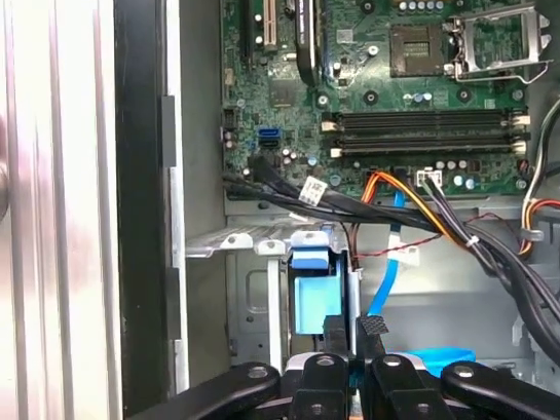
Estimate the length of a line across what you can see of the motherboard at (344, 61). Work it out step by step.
Physical span: about 24.1 cm
Opposite edges: (221, 61), (527, 61)
Apparent span = 527 - 221 = 306 px
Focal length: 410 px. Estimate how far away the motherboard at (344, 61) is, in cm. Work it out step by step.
Distance = focal length * physical span / apparent span = 410 * 24.1 / 306 = 32.3 cm
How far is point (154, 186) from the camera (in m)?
0.175
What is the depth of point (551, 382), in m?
0.308
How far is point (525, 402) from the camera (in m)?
0.094
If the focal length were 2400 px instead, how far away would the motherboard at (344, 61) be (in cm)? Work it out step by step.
Distance = focal length * physical span / apparent span = 2400 * 24.1 / 306 = 189.0 cm
